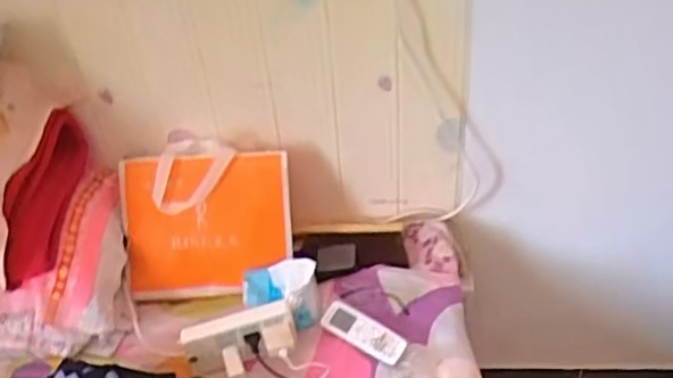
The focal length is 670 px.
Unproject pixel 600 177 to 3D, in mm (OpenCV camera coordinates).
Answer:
(473, -21, 1204)

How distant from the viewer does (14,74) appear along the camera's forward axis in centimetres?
116.9

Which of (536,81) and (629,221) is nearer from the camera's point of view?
(536,81)

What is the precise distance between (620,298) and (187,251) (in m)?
0.913

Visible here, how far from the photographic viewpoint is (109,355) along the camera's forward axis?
117.1 centimetres

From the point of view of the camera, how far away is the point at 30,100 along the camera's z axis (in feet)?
3.867

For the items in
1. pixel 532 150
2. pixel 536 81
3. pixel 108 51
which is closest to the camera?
pixel 536 81

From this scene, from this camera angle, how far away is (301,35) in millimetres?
1208

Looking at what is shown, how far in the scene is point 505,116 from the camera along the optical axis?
3.436 ft

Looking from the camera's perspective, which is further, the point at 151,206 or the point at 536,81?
the point at 151,206

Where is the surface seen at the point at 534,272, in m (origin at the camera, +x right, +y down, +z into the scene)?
(0.417, 0.176, 1.417)

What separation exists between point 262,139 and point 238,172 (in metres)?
0.112

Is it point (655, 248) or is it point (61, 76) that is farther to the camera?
point (655, 248)

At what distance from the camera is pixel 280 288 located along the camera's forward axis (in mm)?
1179

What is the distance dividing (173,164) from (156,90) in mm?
182

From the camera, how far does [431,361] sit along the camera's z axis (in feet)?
3.592

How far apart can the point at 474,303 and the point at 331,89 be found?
570 millimetres

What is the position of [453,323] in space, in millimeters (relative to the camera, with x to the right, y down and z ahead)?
(195, 225, 1125)

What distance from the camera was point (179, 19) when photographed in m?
1.169

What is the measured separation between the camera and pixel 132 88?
4.367 ft

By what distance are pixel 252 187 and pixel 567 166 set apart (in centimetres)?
56.2

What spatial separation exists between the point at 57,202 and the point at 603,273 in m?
1.083

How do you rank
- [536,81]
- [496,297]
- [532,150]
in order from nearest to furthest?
1. [536,81]
2. [532,150]
3. [496,297]
